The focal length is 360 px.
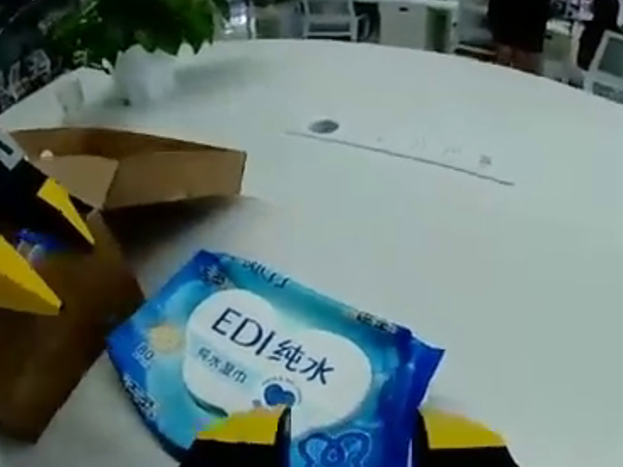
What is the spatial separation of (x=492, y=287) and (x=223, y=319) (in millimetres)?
193

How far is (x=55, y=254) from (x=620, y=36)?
2.59 metres

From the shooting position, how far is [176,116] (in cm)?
56.3

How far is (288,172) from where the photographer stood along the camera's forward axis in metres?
0.39

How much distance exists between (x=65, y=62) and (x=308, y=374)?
5.67m

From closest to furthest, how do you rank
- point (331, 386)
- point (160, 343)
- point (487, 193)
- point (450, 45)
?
1. point (331, 386)
2. point (160, 343)
3. point (487, 193)
4. point (450, 45)

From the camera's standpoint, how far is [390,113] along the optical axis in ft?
1.64

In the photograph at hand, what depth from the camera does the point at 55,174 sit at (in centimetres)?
28.0

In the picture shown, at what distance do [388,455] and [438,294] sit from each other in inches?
5.34

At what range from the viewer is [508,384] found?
0.608 feet

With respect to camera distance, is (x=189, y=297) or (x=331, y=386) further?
(x=189, y=297)

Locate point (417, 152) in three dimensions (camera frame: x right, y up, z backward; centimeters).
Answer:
(12.4, 9.6, -40.5)

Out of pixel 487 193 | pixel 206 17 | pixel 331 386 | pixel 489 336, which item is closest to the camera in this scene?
pixel 331 386

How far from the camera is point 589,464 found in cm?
13.1

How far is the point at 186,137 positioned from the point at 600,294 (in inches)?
20.91

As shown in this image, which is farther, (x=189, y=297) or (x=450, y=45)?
(x=450, y=45)

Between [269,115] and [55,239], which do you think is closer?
[55,239]

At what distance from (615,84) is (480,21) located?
118.3 centimetres

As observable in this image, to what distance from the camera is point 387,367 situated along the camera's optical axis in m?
0.17

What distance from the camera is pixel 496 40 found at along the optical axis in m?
2.12

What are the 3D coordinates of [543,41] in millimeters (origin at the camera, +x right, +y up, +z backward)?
(1646, 1429, -1949)

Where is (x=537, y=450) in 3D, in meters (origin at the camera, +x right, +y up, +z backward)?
(0.126, -0.125, -0.149)

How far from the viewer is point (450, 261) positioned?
0.27 metres
